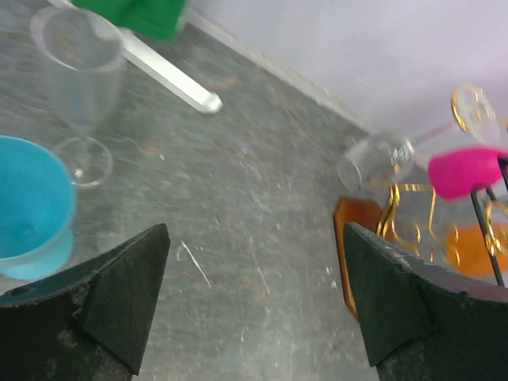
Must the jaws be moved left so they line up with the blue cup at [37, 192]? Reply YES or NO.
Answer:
YES
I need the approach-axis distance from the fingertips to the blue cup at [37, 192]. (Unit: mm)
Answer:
90 millimeters
